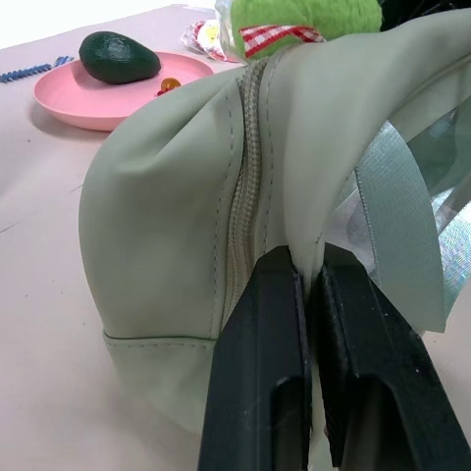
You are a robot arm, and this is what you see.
### Please, the length of the avocado? In mm, please. Roughly is fine. Reply in plain English.
84 millimetres.

### For a two-finger grasp, how wide is the avocado? In mm, please. Roughly is fine. Reply in plain English.
55 millimetres

### quick check: the pink plate or the zipper closer to cam? Reply in plain English.
The zipper, by the look of it.

